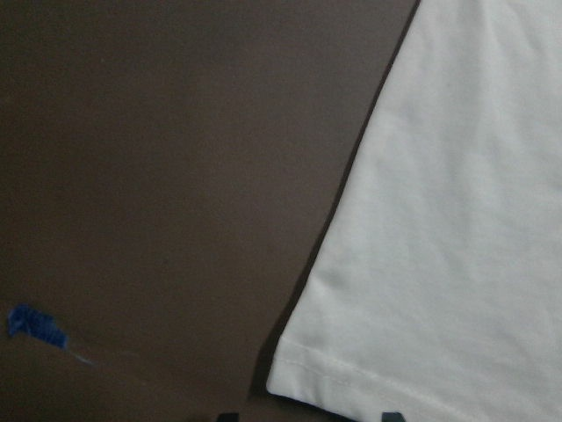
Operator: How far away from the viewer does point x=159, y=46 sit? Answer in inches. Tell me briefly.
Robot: The range from the camera to point x=159, y=46 is 6.9 in.
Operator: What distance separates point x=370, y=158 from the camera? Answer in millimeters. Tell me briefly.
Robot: In this image, the depth of point x=370, y=158 is roughly 175 mm.
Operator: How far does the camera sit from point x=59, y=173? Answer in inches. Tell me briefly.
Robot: From the viewpoint of this photo, point x=59, y=173 is 6.7 in away.
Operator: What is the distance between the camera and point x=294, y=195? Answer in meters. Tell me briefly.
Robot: From where the picture was taken, point x=294, y=195 is about 0.173 m away.
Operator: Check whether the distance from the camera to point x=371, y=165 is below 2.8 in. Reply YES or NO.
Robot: NO
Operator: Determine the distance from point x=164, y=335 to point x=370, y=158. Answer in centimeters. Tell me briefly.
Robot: Point x=164, y=335 and point x=370, y=158 sit about 11.3 cm from each other.
